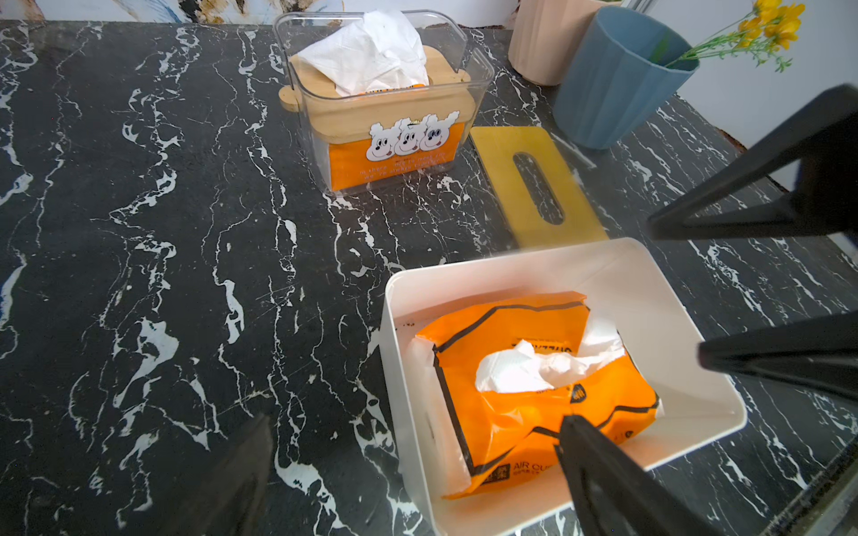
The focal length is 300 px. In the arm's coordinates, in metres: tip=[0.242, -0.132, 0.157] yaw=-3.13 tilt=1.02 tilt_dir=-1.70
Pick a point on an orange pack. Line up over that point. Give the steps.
Orange pack: pixel (505, 425)
Where the gripper would land: (377, 443)
Gap right in the picture ≈ 0.063 m
Gap up in the picture ≈ 0.006 m
Picture right, in the arm's axes = (cos(yaw), sin(yaw)) = (cos(-3.13), sin(-3.13)) = (-1.000, -0.012)
Picture up, in the arm's axes = (-sin(yaw), cos(yaw)) = (0.012, -1.000)
Move = gap right · picture right + gap up · picture up = 0.063 · (-1.000, -0.012) + 0.006 · (0.012, -1.000) = (-0.063, -0.007) m
Target = tip + move = (0.242, -0.132) + (-0.063, -0.007) = (0.179, -0.139) m
Length of the move = √((-0.063)² + (-0.007)²) = 0.063 m
Lined up already (within 0.02 m)? 0.063 ≥ 0.02, so no
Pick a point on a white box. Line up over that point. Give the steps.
White box: pixel (612, 270)
Where the gripper would land: (377, 443)
Gap right in the picture ≈ 0.186 m
Gap up in the picture ≈ 0.118 m
Picture right, in the arm's axes = (cos(yaw), sin(yaw)) = (cos(-3.13), sin(-3.13)) = (-1.000, -0.012)
Picture up, in the arm's axes = (-sin(yaw), cos(yaw)) = (0.012, -1.000)
Move = gap right · picture right + gap up · picture up = 0.186 · (-1.000, -0.012) + 0.118 · (0.012, -1.000) = (-0.185, -0.120) m
Target = tip + move = (0.242, -0.132) + (-0.185, -0.120) = (0.057, -0.252) m
Length of the move = √((-0.185)² + (-0.120)²) = 0.221 m
Lined up already (within 0.02 m)? 0.221 ≥ 0.02, so no
